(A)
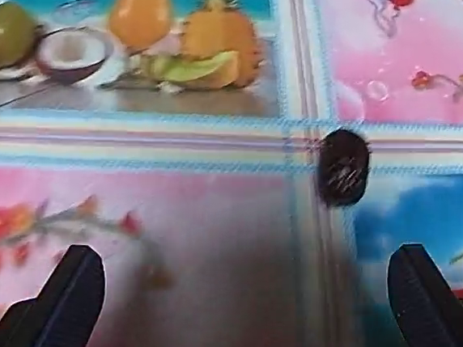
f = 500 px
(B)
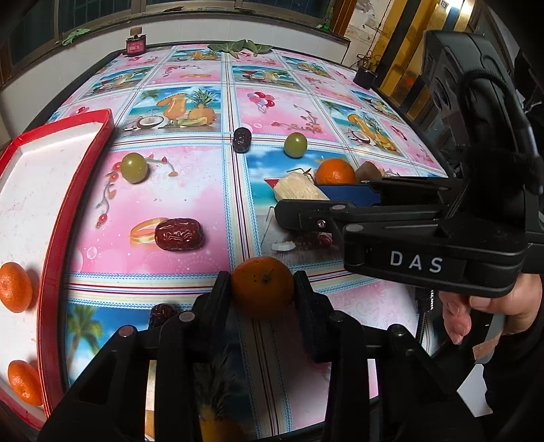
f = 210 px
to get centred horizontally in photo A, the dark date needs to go left.
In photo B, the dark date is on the left.
